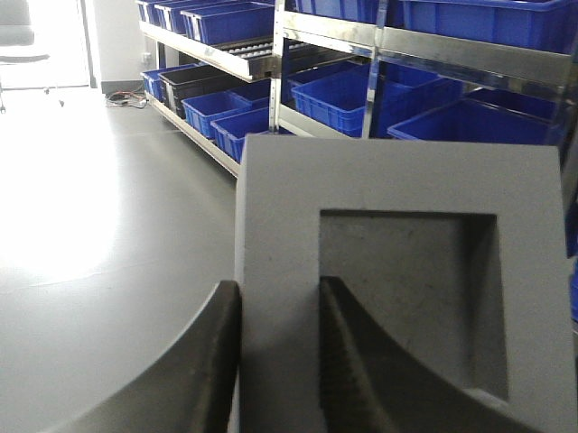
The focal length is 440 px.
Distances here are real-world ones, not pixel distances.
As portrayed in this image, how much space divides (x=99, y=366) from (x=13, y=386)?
0.23 m

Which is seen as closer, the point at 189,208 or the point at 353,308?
the point at 353,308

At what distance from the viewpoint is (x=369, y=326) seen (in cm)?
9.5

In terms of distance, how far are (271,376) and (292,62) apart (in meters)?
2.12

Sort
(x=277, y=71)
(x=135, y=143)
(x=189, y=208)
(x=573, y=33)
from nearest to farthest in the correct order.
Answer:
(x=573, y=33), (x=277, y=71), (x=189, y=208), (x=135, y=143)

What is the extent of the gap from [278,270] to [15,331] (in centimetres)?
167.5

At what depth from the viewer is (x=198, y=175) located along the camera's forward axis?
2.69 meters

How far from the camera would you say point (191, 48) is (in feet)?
8.52

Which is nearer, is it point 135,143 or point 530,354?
point 530,354

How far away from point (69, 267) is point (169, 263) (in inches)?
15.35

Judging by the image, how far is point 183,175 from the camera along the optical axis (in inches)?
105.70

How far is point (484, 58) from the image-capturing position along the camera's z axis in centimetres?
114.1

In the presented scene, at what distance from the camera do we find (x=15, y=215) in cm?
217.8

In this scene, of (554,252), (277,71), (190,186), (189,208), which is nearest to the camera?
(554,252)

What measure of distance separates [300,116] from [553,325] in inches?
73.66

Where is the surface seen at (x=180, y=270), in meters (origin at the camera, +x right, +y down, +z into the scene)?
(-0.401, 0.300, 1.827)

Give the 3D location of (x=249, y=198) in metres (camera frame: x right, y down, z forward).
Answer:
(-0.007, 0.000, 0.116)

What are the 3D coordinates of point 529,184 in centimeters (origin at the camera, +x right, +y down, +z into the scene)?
(9.2, -0.5, 16.5)

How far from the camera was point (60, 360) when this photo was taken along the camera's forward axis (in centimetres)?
138.4

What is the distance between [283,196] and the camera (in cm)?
11.9

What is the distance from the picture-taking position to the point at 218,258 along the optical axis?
1912 mm

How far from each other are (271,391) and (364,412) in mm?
45

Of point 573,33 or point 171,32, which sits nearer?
point 573,33
